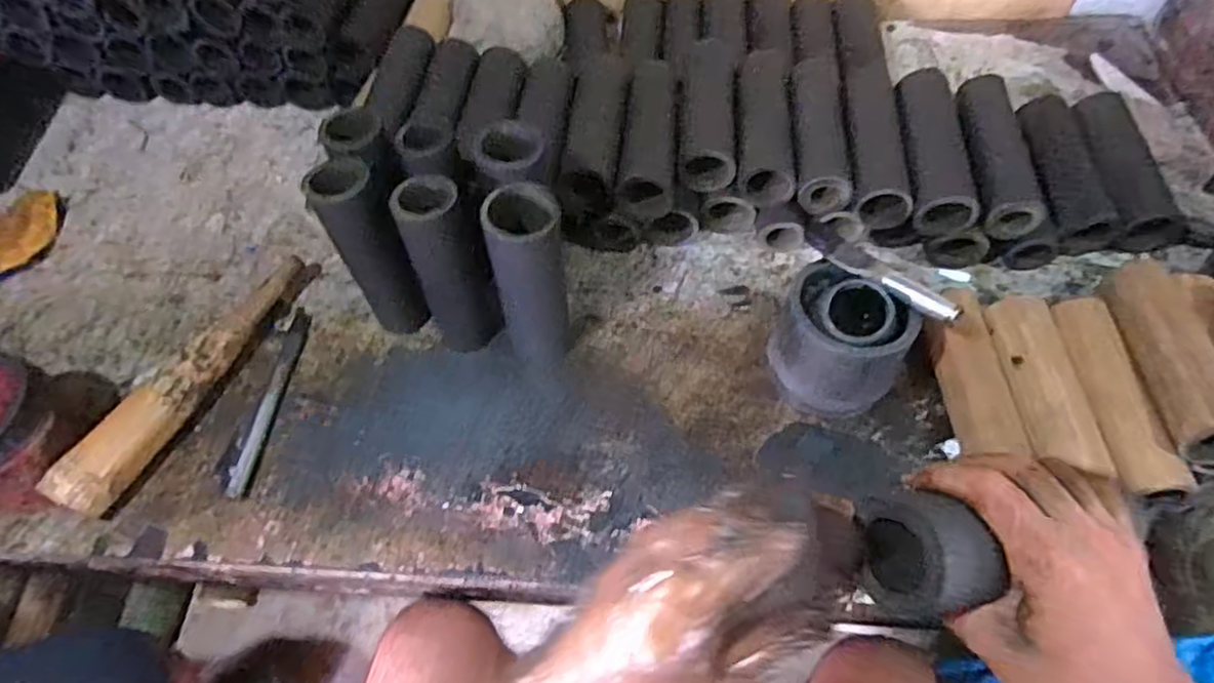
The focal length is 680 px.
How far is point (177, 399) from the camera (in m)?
0.583
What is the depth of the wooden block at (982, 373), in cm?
58.9
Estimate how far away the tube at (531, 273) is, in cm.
57.7
